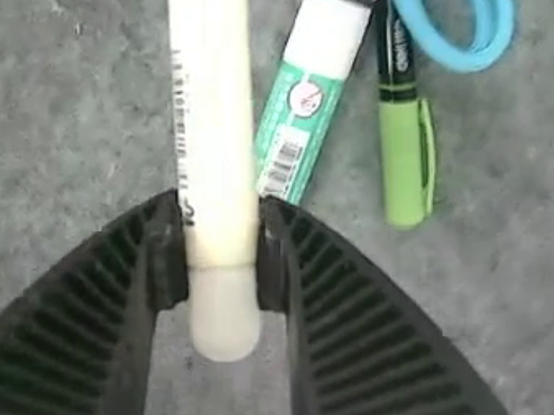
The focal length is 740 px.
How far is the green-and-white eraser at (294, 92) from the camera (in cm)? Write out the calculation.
Physical size ≈ 1.9 cm
Opposite edges: (273, 85), (334, 107)
Size in the image = sqrt((334 - 273)^2 + (107 - 85)^2) = 65 px
Distance = focal length * physical size / size in the image = 740 * 1.9 / 65 = 21.6 cm
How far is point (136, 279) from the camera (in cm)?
10.9
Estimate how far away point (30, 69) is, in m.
0.223
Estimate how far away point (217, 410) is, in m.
0.248
